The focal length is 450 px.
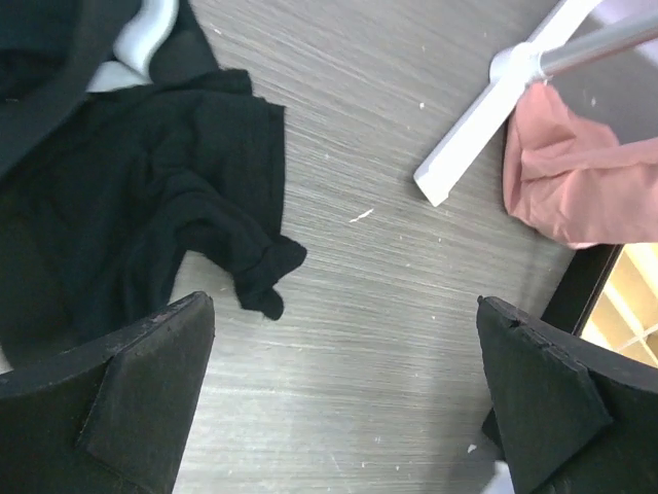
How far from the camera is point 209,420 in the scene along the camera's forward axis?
31.0cm

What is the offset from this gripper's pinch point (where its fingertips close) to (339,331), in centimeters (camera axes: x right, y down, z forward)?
(0.4, 4.9, 20.6)

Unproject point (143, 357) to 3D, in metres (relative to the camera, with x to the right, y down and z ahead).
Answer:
(-0.041, 0.025, 0.101)

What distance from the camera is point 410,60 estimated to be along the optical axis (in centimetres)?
40.0

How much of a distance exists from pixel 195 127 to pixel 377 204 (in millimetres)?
158

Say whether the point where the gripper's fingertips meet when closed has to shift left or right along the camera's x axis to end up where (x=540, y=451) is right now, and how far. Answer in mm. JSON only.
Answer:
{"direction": "right", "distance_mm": 43}

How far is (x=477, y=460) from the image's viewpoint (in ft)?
1.337

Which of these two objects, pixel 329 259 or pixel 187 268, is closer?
pixel 187 268

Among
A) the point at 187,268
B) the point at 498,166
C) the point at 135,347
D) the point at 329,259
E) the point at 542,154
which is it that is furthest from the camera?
the point at 498,166

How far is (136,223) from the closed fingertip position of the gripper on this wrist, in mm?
183

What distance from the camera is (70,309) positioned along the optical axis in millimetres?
255

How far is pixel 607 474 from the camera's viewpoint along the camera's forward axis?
0.072m

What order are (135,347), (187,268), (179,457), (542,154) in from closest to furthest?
(135,347) < (179,457) < (187,268) < (542,154)

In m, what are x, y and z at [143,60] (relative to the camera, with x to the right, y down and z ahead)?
(-0.116, -0.118, 0.285)

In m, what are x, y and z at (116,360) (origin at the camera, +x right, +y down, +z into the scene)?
(-0.043, 0.023, 0.091)

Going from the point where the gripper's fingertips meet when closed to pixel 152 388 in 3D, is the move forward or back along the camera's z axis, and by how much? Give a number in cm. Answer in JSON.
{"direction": "back", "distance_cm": 4.3}

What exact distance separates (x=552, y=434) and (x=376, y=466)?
0.306 meters

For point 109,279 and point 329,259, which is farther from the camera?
point 329,259

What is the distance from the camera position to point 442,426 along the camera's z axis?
393 mm

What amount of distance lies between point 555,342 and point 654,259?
477mm

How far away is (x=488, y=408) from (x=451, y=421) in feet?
0.151

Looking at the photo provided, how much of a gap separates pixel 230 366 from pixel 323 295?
0.087m

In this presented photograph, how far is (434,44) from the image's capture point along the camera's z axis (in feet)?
1.355

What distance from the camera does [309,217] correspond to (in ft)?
1.147

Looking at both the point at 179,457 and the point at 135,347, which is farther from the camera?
the point at 179,457

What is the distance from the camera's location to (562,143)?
1.370ft

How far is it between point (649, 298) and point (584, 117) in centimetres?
22.0
